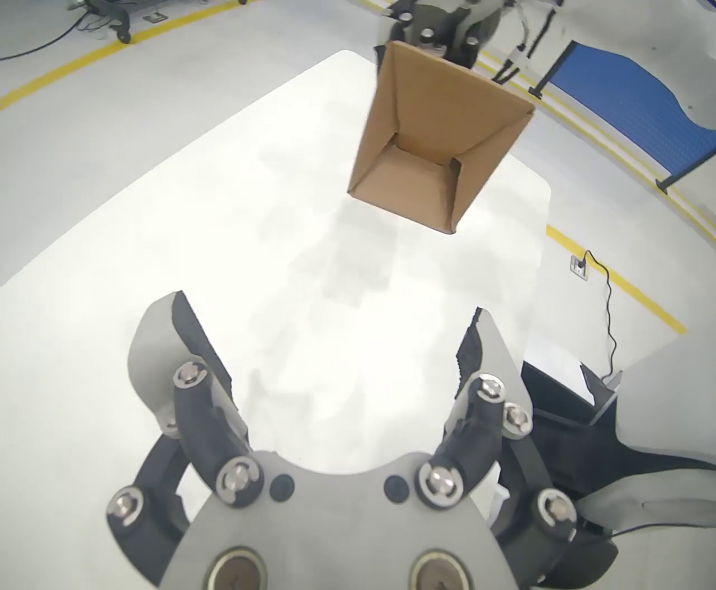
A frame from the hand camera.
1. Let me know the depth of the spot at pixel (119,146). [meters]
Depth: 1.061 m.
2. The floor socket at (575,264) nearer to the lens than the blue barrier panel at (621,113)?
yes
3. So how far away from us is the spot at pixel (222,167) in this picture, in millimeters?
381 mm, roughly.
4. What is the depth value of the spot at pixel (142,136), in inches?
Its depth is about 43.6 in.
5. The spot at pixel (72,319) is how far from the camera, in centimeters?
Somewhere near 25.2 cm.
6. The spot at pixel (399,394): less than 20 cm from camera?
no
